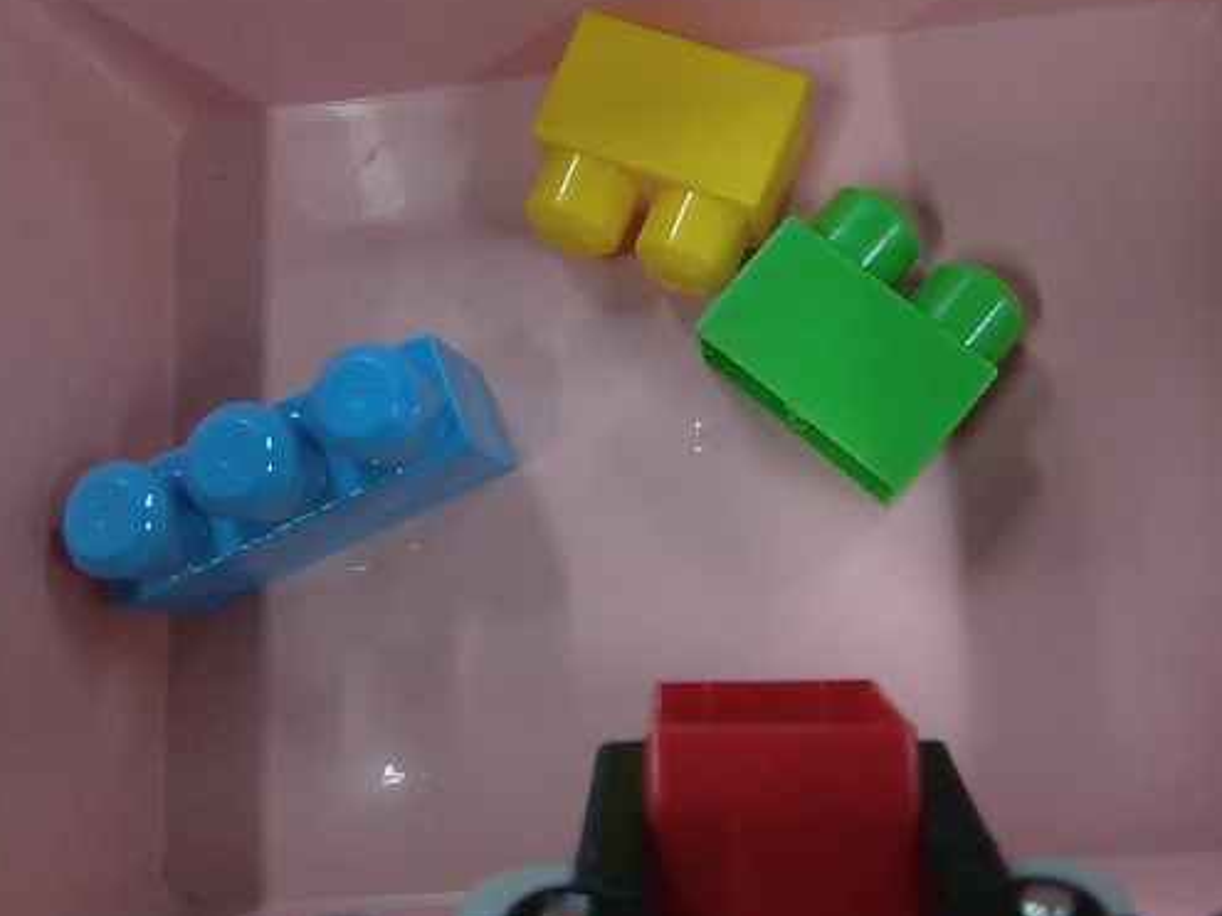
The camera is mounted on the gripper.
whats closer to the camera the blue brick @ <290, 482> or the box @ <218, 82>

blue brick

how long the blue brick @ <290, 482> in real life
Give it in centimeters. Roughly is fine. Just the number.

10

